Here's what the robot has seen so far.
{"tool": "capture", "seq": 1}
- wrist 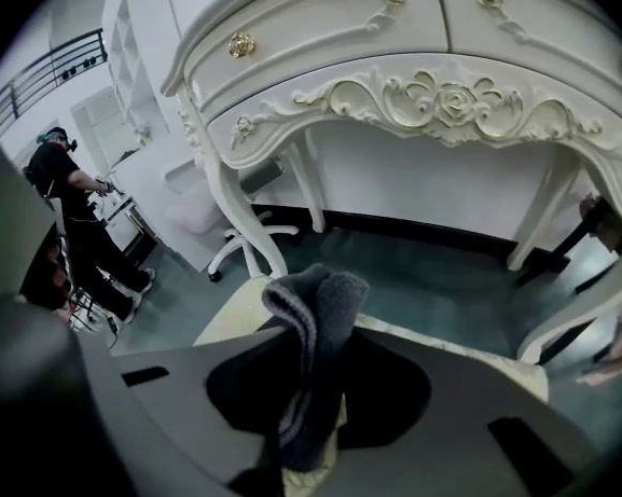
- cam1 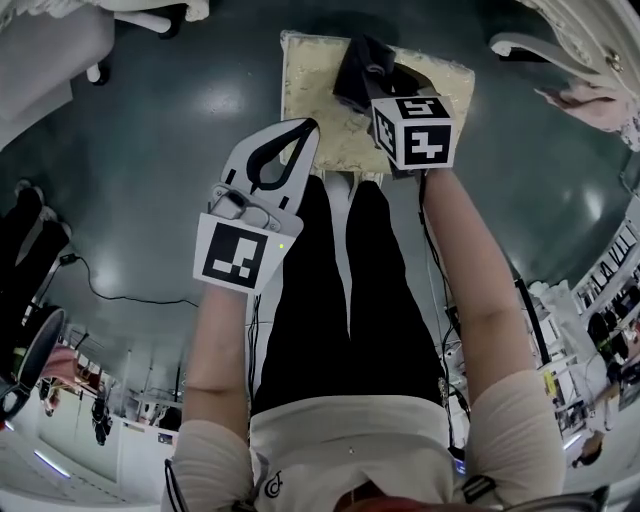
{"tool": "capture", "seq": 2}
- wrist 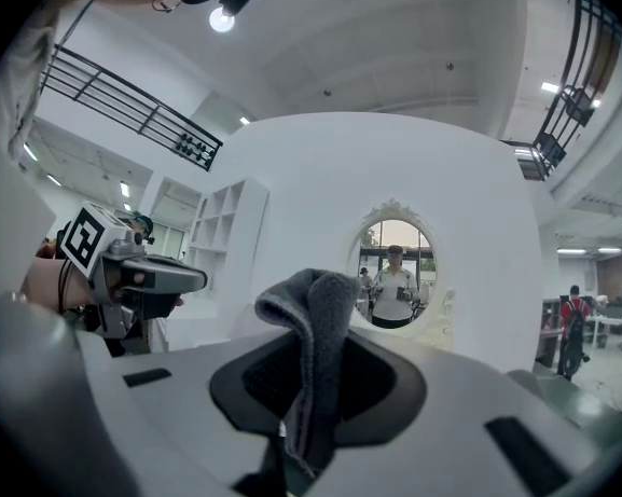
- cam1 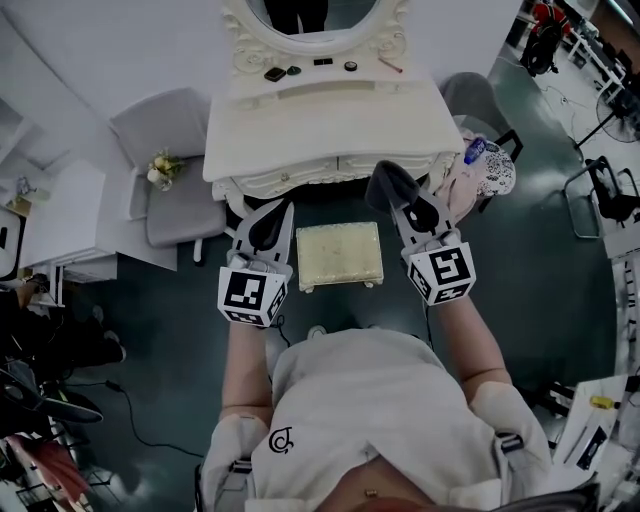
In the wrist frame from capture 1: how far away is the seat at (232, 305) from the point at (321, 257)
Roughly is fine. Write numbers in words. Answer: Sixty-four centimetres.
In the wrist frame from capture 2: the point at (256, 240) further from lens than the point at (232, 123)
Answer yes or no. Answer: No.
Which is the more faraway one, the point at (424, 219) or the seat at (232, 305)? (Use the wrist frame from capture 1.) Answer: The point at (424, 219).
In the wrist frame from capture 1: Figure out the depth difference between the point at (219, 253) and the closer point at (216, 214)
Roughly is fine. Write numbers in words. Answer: Thirty-four centimetres.
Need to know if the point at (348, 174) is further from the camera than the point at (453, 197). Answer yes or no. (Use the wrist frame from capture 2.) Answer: Yes.
